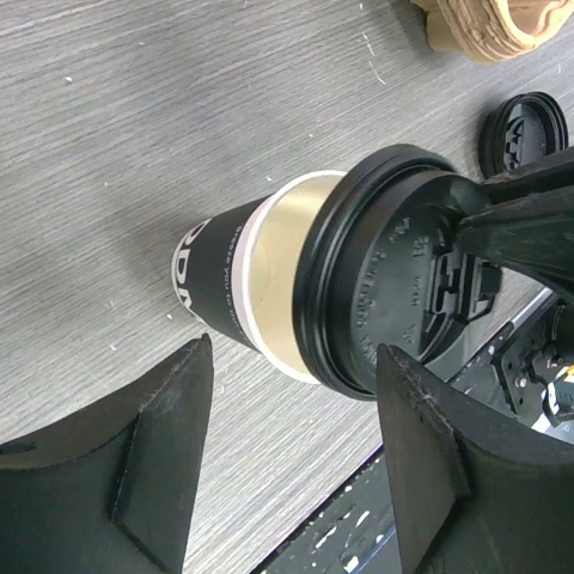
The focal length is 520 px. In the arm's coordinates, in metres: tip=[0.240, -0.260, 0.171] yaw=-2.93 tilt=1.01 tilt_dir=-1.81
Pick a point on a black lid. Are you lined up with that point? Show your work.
Black lid: at (524, 134)
Going straight down, the gripper lands at: (129, 323)
Offset right in the picture ≈ 0.326 m
Offset up in the picture ≈ 0.149 m
Picture right, in the arm's axes = (cos(yaw), sin(yaw)) = (cos(-2.93), sin(-2.93)) = (-0.978, -0.210)
Picture up, in the arm's axes = (-sin(yaw), cos(yaw)) = (0.210, -0.978)
Move = offset right × picture right + offset up × picture up = 0.326 × (-0.978, -0.210) + 0.149 × (0.210, -0.978) = (-0.288, -0.214) m
New position = tip + move = (0.240, -0.260) + (-0.288, -0.214) = (-0.048, -0.474) m
Length of the move = √((-0.288)² + (-0.214)²) = 0.359 m
Lined up (within 0.02 m)? 0.359 ≥ 0.02, so no
